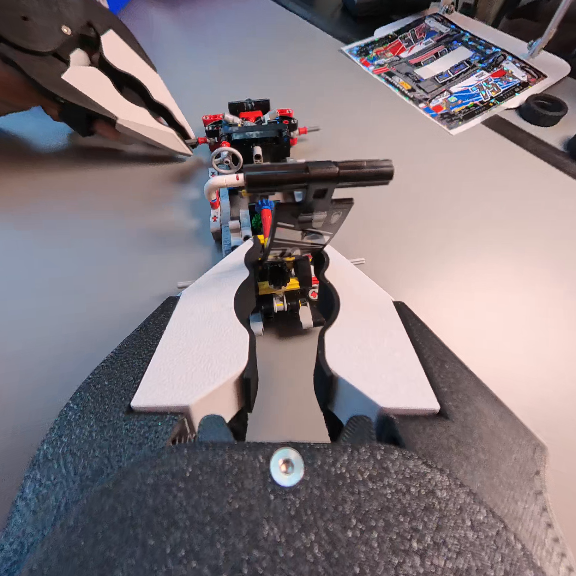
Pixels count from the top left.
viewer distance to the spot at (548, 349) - 0.200 meters
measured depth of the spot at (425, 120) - 0.304 meters
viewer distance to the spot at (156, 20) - 0.392 meters
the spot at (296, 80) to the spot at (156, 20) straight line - 0.254 meters
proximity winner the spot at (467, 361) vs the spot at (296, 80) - the spot at (467, 361)
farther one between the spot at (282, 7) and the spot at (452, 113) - the spot at (282, 7)
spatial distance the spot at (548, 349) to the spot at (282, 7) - 0.561 meters
